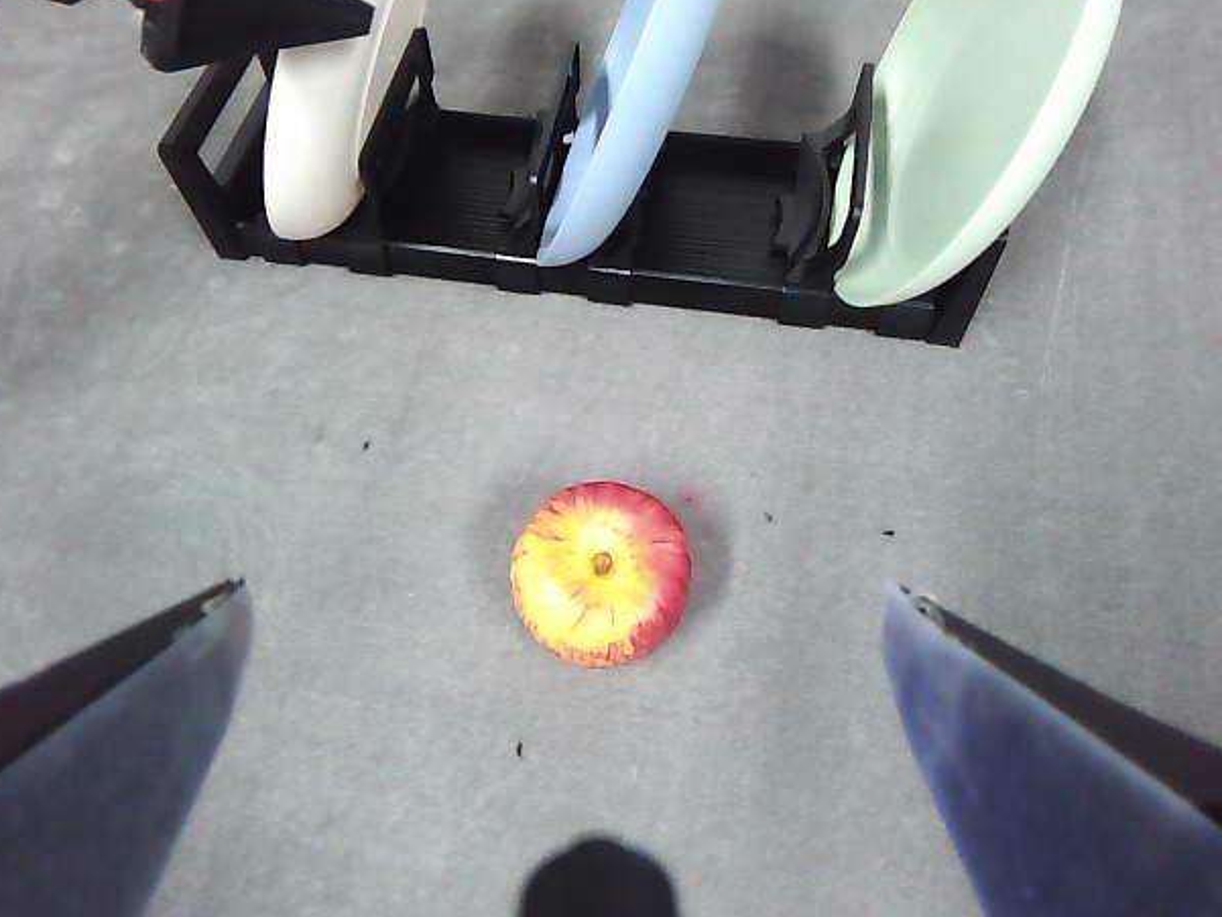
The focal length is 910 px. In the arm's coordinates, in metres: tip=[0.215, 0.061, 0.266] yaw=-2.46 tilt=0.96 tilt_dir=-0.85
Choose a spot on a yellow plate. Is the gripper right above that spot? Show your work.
Yellow plate: pixel (334, 104)
Where the gripper would land: (610, 874)
Error right in the image: about -0.112 m
Error up in the image: about 0.272 m
Image right, in the arm's axes = (cos(yaw), sin(yaw)) = (cos(-2.46), sin(-2.46)) = (-0.777, -0.630)
Image up, in the arm's axes = (-sin(yaw), cos(yaw)) = (0.630, -0.777)
Move = error right * image right + error up * image up = -0.112 * (-0.777, -0.630) + 0.272 * (0.630, -0.777) = (0.258, -0.141) m
Goal = tip + move = (0.215, 0.061) + (0.258, -0.141) = (0.473, -0.080) m
Length of the move = sqrt(0.258^2 + (-0.141)^2) = 0.294 m
Lined up (within 0.02 m)? 0.294 >= 0.02, so no
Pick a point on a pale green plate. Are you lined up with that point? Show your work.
Pale green plate: pixel (966, 116)
Where the gripper would land: (610, 874)
Error right in the image: about 0.172 m
Error up in the image: about 0.311 m
Image right, in the arm's axes = (cos(yaw), sin(yaw)) = (cos(-2.46), sin(-2.46)) = (-0.777, -0.630)
Image up, in the arm's axes = (-sin(yaw), cos(yaw)) = (0.630, -0.777)
Move = error right * image right + error up * image up = 0.172 * (-0.777, -0.630) + 0.311 * (0.630, -0.777) = (0.062, -0.350) m
Goal = tip + move = (0.215, 0.061) + (0.062, -0.350) = (0.277, -0.289) m
Length of the move = sqrt(0.062^2 + (-0.350)^2) = 0.355 m
Lined up (within 0.02 m)? 0.355 >= 0.02, so no
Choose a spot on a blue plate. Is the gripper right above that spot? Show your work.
Blue plate: pixel (625, 108)
Where the gripper would land: (610, 874)
Error right in the image: about 0.009 m
Error up in the image: about 0.238 m
Image right, in the arm's axes = (cos(yaw), sin(yaw)) = (cos(-2.46), sin(-2.46)) = (-0.777, -0.630)
Image up, in the arm's axes = (-sin(yaw), cos(yaw)) = (0.630, -0.777)
Move = error right * image right + error up * image up = 0.009 * (-0.777, -0.630) + 0.238 * (0.630, -0.777) = (0.143, -0.191) m
Goal = tip + move = (0.215, 0.061) + (0.143, -0.191) = (0.358, -0.130) m
Length of the move = sqrt(0.143^2 + (-0.191)^2) = 0.239 m
Lined up (within 0.02 m)? 0.239 >= 0.02, so no
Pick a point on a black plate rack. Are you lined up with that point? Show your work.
Black plate rack: pixel (714, 224)
Where the gripper would land: (610, 874)
Error right in the image: about 0.060 m
Error up in the image: about 0.320 m
Image right, in the arm's axes = (cos(yaw), sin(yaw)) = (cos(-2.46), sin(-2.46)) = (-0.777, -0.630)
Image up, in the arm's axes = (-sin(yaw), cos(yaw)) = (0.630, -0.777)
Move = error right * image right + error up * image up = 0.060 * (-0.777, -0.630) + 0.320 * (0.630, -0.777) = (0.155, -0.286) m
Goal = tip + move = (0.215, 0.061) + (0.155, -0.286) = (0.370, -0.225) m
Length of the move = sqrt(0.155^2 + (-0.286)^2) = 0.325 m
Lined up (within 0.02 m)? 0.325 >= 0.02, so no
